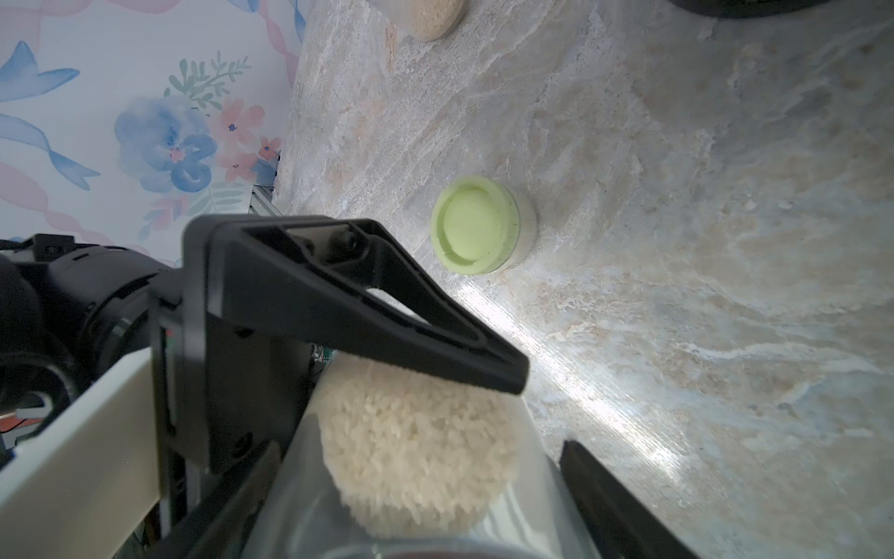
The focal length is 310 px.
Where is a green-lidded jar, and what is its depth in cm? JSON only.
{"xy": [477, 225], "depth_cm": 27.1}
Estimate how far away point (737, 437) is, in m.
0.23
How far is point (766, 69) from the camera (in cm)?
20.6
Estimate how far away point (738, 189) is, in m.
0.22
